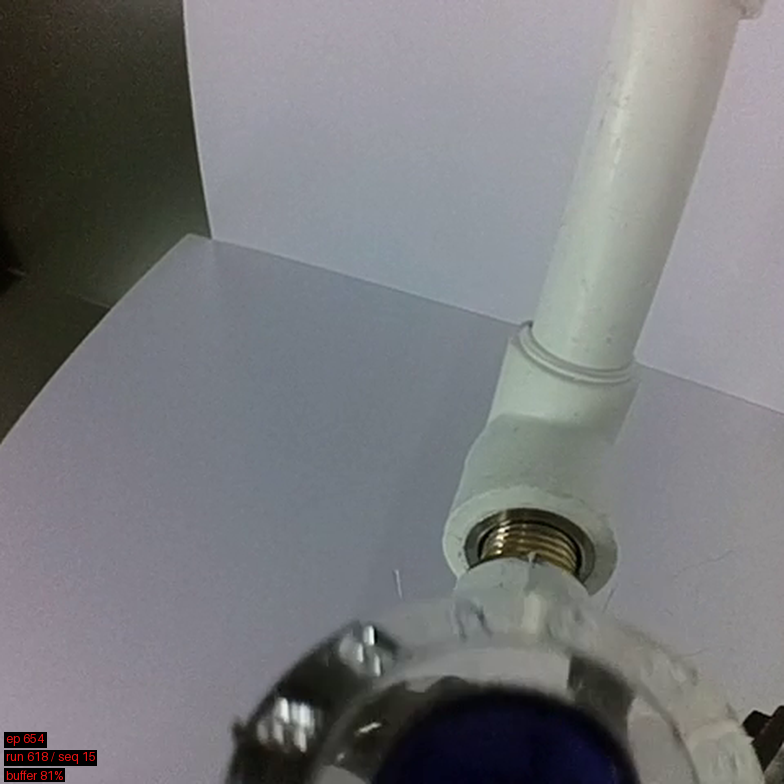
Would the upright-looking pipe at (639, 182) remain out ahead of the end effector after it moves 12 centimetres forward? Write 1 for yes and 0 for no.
0

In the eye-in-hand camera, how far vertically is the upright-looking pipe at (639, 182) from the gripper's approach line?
Up: 7.8 centimetres

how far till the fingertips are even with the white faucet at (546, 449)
~4.8 centimetres

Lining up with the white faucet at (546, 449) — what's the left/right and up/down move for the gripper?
Right: 1.5 centimetres / up: 1.8 centimetres

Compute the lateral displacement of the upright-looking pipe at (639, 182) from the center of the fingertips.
Right: 3.6 centimetres

